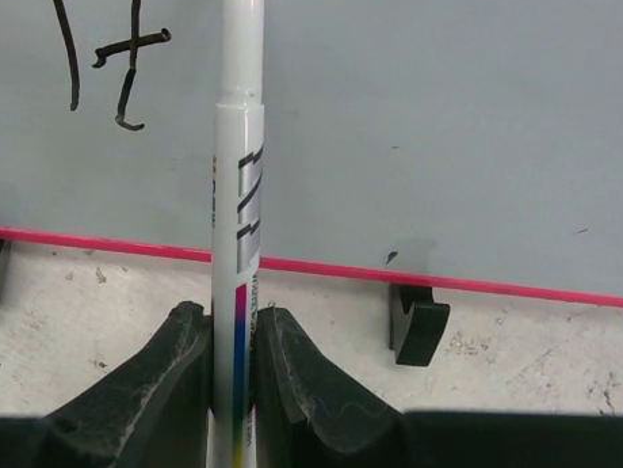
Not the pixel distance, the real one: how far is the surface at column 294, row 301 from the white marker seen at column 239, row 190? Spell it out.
Twelve centimetres.
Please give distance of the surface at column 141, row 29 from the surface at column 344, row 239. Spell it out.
Ten centimetres.
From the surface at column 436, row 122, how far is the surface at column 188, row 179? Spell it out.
Seven centimetres.
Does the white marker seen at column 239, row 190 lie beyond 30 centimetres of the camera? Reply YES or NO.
NO.
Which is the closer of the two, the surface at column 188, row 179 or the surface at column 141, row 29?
The surface at column 141, row 29.
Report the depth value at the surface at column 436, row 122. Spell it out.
Sixteen centimetres.
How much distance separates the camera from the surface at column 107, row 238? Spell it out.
Nineteen centimetres.
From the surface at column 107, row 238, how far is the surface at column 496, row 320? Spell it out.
Seventeen centimetres.
